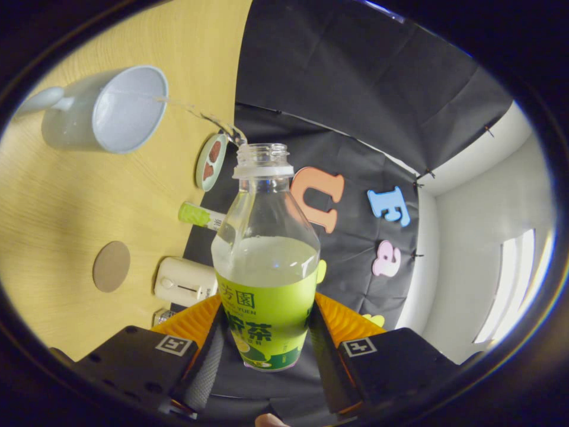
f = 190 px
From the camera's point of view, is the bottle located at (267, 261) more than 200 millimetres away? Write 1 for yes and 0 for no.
0
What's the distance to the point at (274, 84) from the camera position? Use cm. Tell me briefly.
From the lens, the point at (274, 84) is about 70.4 centimetres away.
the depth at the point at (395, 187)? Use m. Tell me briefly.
The point at (395, 187) appears at a camera distance of 1.154 metres.
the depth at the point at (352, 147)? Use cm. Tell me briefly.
From the viewpoint of this photo, the point at (352, 147) is 102.7 centimetres away.
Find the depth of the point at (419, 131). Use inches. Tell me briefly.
From where the picture was taken, the point at (419, 131) is about 33.2 inches away.
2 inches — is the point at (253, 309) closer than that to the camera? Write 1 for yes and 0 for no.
0
